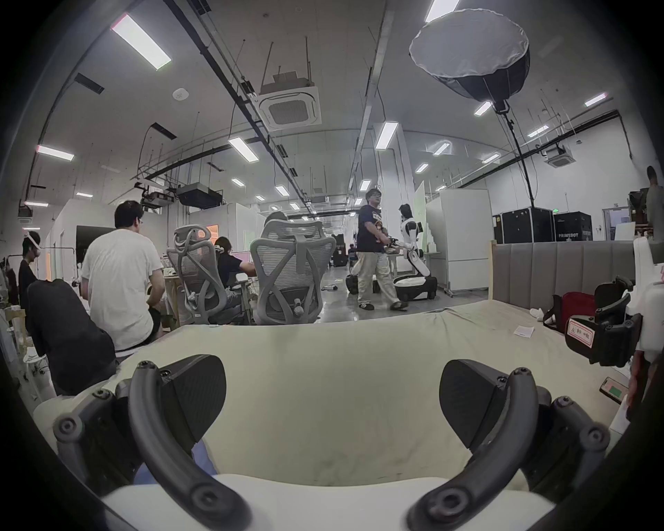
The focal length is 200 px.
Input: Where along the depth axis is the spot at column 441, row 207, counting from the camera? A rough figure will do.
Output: Its depth is about 285 cm.
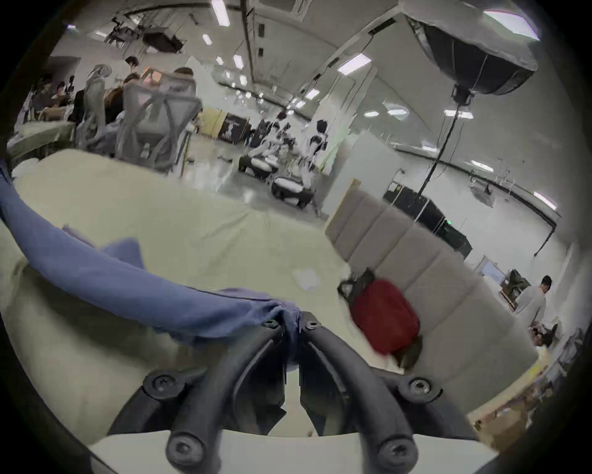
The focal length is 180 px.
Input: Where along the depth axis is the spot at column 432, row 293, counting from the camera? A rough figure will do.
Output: Its depth is about 39 cm.
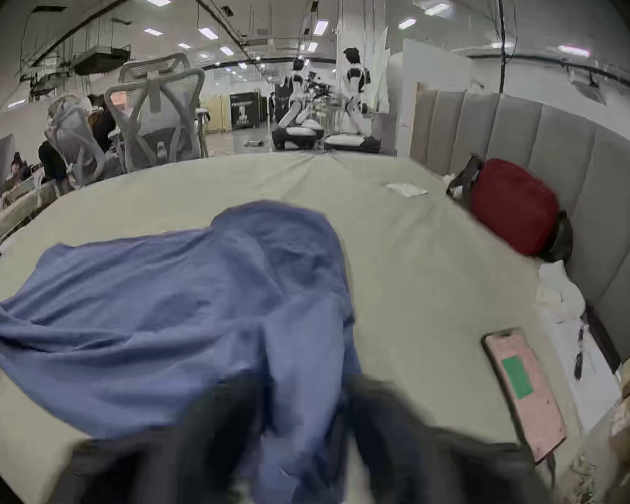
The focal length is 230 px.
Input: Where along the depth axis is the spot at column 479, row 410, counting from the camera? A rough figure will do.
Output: Its depth is about 14 cm.
